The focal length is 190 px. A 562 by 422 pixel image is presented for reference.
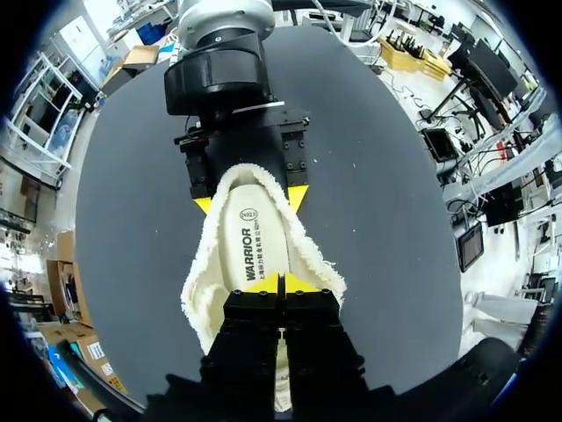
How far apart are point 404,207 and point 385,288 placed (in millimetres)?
104

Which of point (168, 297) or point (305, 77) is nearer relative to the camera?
point (168, 297)

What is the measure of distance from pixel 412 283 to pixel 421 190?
0.128m

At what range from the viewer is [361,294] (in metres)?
0.181

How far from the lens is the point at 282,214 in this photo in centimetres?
17.5

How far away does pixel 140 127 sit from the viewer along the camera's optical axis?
24.4 centimetres

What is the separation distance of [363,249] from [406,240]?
0.062 meters

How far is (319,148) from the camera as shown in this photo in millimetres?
221

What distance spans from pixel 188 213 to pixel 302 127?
6.35 inches

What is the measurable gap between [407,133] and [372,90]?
98mm

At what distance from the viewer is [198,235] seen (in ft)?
0.652

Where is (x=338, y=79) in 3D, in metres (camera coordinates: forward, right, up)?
(0.254, 0.095, 0.217)

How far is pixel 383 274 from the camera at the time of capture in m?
0.184

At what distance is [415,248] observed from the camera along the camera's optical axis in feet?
0.623

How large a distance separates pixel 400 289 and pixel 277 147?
9.33 inches

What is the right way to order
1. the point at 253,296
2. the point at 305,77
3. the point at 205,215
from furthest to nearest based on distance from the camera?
1. the point at 305,77
2. the point at 205,215
3. the point at 253,296

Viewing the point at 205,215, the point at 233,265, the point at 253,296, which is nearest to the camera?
the point at 253,296

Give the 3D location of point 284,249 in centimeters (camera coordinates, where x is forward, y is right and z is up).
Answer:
(17.6, 0.2, -4.1)

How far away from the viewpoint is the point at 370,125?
9.05 inches

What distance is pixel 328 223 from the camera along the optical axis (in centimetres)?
20.0

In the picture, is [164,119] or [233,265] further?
[164,119]

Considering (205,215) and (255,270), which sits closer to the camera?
(255,270)

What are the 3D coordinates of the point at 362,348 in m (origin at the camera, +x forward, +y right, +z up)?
(0.163, 0.098, -0.175)
